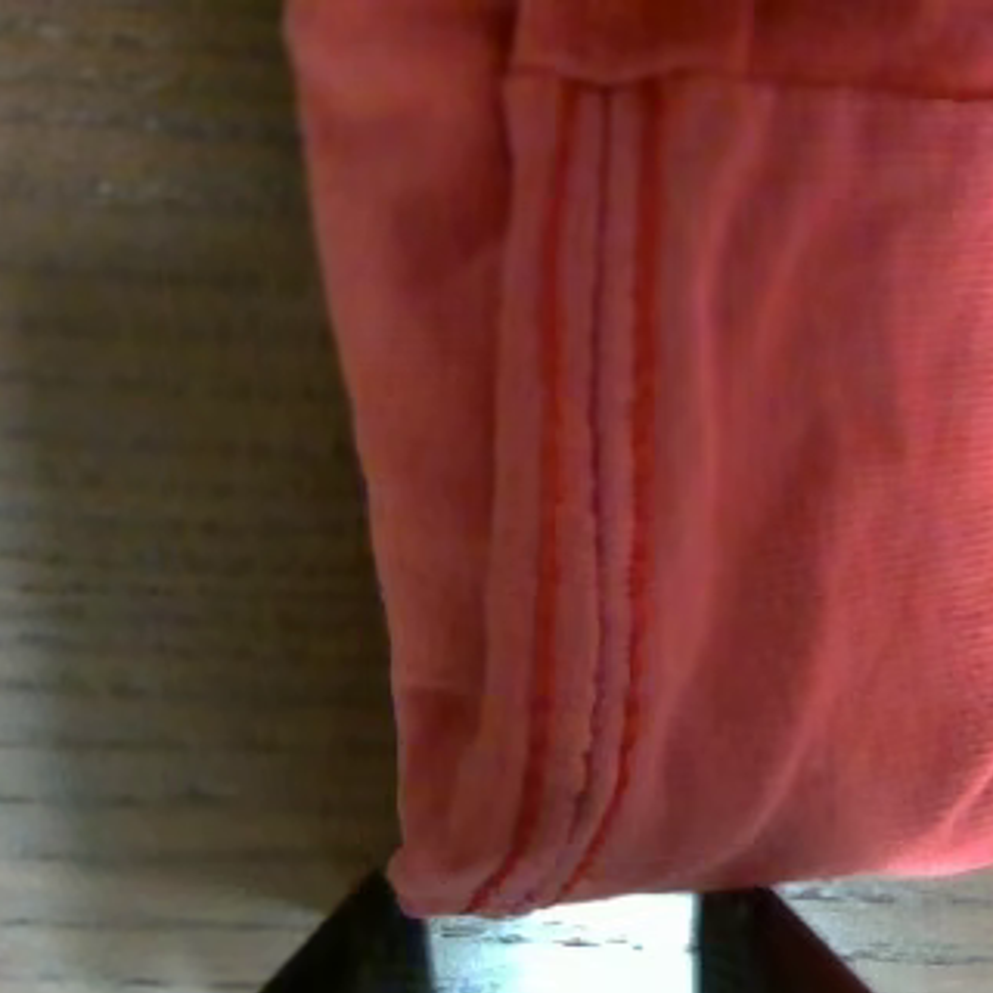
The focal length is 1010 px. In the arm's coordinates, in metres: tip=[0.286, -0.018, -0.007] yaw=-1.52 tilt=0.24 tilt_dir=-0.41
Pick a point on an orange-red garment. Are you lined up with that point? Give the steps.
Orange-red garment: pixel (944, 342)
Where the gripper would land: (545, 882)
Gap right in the image ≈ 0.031 m
Gap up in the image ≈ 0.054 m
Image right, in the arm's axes = (cos(yaw), sin(yaw)) = (cos(-1.52), sin(-1.52)) = (0.051, -0.999)
Image up, in the arm's axes = (-sin(yaw), cos(yaw)) = (0.999, 0.051)
Move = gap right × image right + gap up × image up = 0.031 × (0.051, -0.999) + 0.054 × (0.999, 0.051) = (0.056, -0.028) m
New position = tip + move = (0.286, -0.018) + (0.056, -0.028) = (0.342, -0.046) m
Distance to move = √(0.056² + (-0.028)²) = 0.063 m
Lined up (within 0.02 m)? 0.063 ≥ 0.02, so no
